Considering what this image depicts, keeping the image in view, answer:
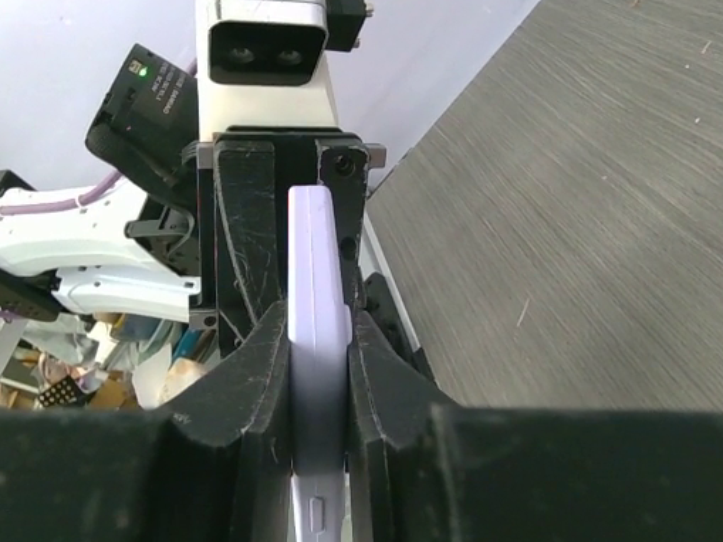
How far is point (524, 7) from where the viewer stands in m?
0.665

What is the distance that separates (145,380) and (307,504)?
728 millimetres

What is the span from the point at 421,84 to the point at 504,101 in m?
0.162

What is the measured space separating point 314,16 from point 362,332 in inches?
4.84

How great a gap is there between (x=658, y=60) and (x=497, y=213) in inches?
6.99

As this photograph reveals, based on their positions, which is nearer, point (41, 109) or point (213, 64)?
point (213, 64)

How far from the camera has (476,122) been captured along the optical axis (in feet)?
2.013

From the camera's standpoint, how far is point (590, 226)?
43.9cm

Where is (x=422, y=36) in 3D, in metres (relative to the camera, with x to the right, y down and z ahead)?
(0.075, -0.290, 0.680)

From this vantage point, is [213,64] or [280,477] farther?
[213,64]

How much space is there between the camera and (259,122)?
0.725 ft

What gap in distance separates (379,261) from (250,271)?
0.446m

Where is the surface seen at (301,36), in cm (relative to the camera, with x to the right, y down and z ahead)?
(-2.1, -8.3, 19.2)

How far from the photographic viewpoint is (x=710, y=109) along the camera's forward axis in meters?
0.399

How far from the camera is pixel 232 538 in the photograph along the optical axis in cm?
6.1

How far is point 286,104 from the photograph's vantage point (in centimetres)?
22.3

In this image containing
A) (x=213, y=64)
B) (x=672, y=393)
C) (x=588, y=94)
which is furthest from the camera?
(x=588, y=94)

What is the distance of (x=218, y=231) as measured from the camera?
22.2 centimetres

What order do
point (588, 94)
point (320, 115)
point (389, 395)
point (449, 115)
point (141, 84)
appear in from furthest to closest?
point (449, 115) → point (588, 94) → point (141, 84) → point (320, 115) → point (389, 395)

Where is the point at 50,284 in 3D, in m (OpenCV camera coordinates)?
(-0.283, 0.012, 0.489)

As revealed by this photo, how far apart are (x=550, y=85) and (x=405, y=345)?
0.289 meters

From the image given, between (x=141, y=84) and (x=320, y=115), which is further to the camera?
(x=141, y=84)

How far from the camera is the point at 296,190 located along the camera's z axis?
14.2 centimetres
